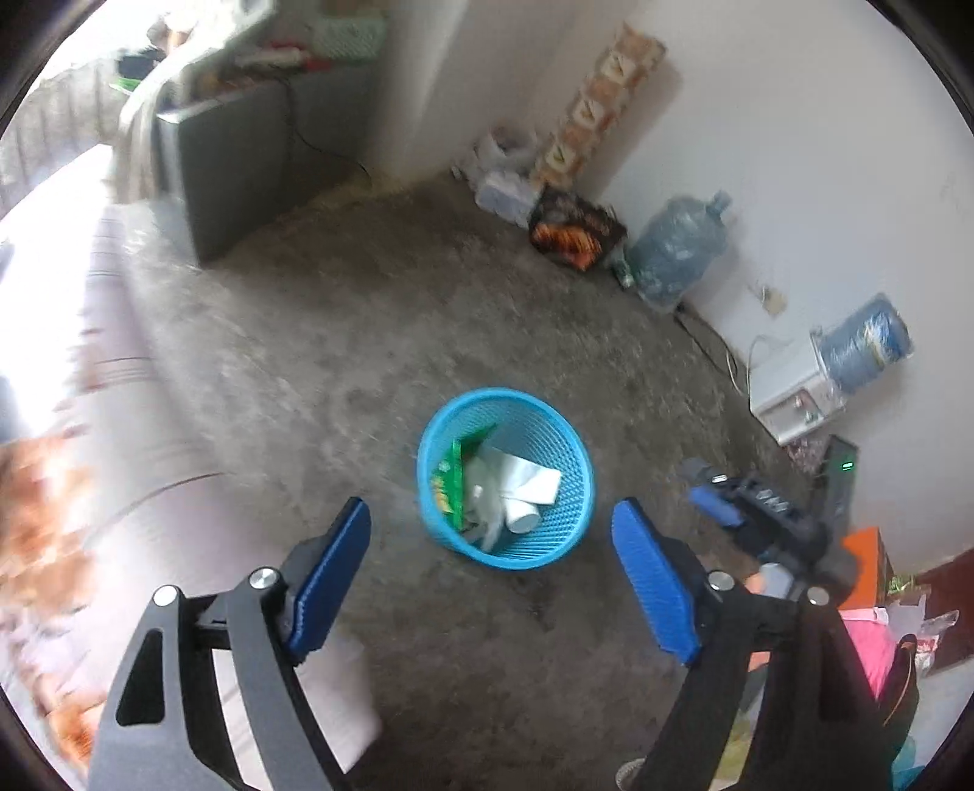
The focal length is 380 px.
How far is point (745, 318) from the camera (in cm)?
122.8
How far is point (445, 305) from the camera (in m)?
0.846
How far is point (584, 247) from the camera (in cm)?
102.2
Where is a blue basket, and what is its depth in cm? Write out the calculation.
Position in the image: (532, 432)
Opposite edges: (506, 389), (506, 569)
Span in pixels = 569 − 389 = 180 px
Physical span ≈ 24.4 cm
Depth = focal length × physical span / span in pixels = 380 × 24.4 / 180 = 51.5 cm
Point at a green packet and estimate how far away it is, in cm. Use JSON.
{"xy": [448, 476], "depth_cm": 51.6}
